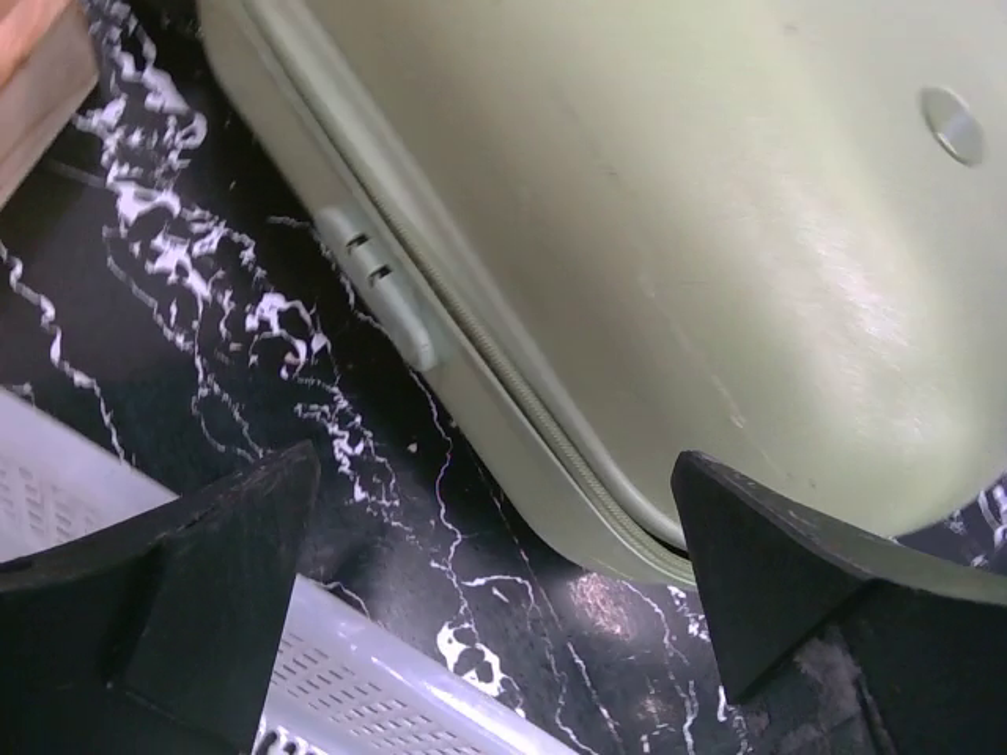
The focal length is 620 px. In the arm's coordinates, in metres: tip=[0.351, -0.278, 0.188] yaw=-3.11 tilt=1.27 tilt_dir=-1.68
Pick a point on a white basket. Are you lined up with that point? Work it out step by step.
White basket: pixel (351, 691)
Going straight down, the gripper lands at: (354, 541)
Gap right in the picture ≈ -0.010 m
Gap up in the picture ≈ -0.060 m
Picture right, in the arm's axes = (cos(yaw), sin(yaw)) = (cos(-3.11), sin(-3.11)) = (-1.000, -0.032)
Picture up, in the arm's axes = (-sin(yaw), cos(yaw)) = (0.032, -1.000)
Move = gap right × picture right + gap up × picture up = -0.010 × (-1.000, -0.032) + (-0.060) × (0.032, -1.000) = (0.008, 0.060) m
Goal = tip + move = (0.351, -0.278) + (0.008, 0.060) = (0.359, -0.218) m
Length of the move = √(0.008² + 0.060²) = 0.061 m
Lined up (within 0.02 m)? 0.061 ≥ 0.02, so no
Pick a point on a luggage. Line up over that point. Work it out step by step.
Luggage: pixel (677, 276)
Going straight down, the gripper lands at: (354, 541)
Gap right in the picture ≈ 0.048 m
Gap up in the picture ≈ 0.056 m
Picture right, in the arm's axes = (cos(yaw), sin(yaw)) = (cos(-3.11), sin(-3.11)) = (-1.000, -0.032)
Picture up, in the arm's axes = (-sin(yaw), cos(yaw)) = (0.032, -1.000)
Move = gap right × picture right + gap up × picture up = 0.048 × (-1.000, -0.032) + 0.056 × (0.032, -1.000) = (-0.046, -0.058) m
Goal = tip + move = (0.351, -0.278) + (-0.046, -0.058) = (0.305, -0.336) m
Length of the move = √((-0.046)² + (-0.058)²) = 0.074 m
Lined up to begin with (within 0.02 m)? 0.074 ≥ 0.02, so no
